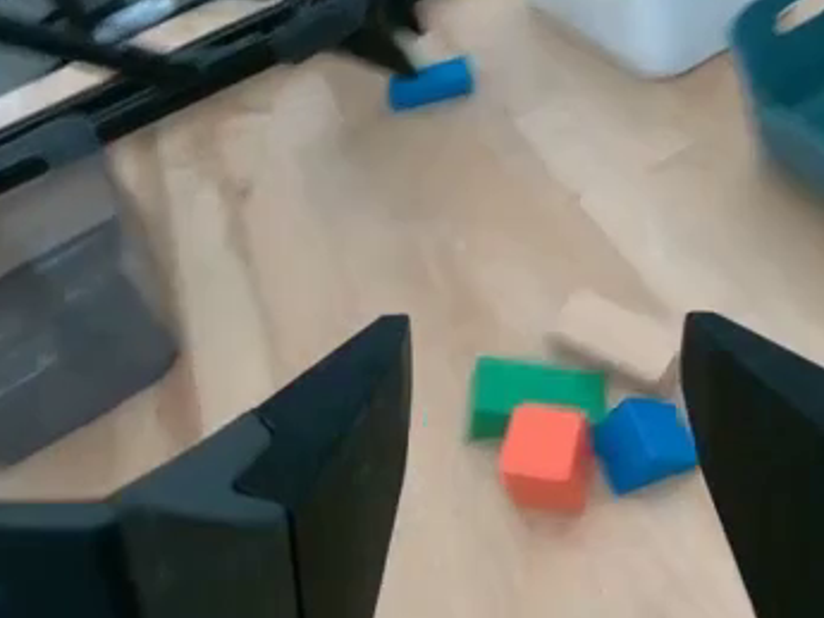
Is the gripper located left or right of the blue block at column 650, row 442 in the camera view? Answer in JSON.
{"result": "left"}
Relative to the red-orange at column 543, row 452, how far left/right, up/down and forward/back is the blue block at column 650, row 442, using the camera's directions? Answer in centimeters. Roughly is fine. Count right and up and forward as positive. Answer in JSON.
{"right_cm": 4, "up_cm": 0, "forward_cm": 0}
